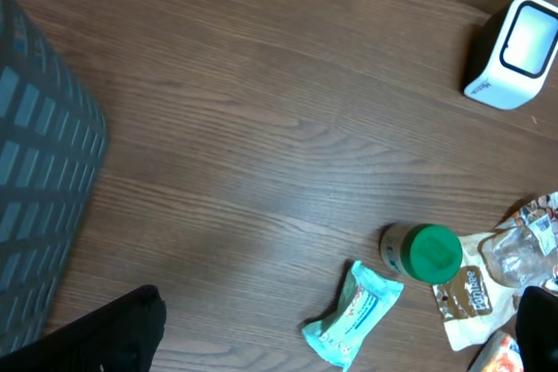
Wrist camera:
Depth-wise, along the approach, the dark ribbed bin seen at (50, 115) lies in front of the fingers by 16.7 cm.
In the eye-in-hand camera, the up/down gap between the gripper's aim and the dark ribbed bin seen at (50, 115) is 1.3 cm up.
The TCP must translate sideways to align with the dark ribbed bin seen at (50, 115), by 20.1 cm left.
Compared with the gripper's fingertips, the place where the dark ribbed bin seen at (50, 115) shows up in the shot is higher.
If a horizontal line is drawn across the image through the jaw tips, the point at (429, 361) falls below it.
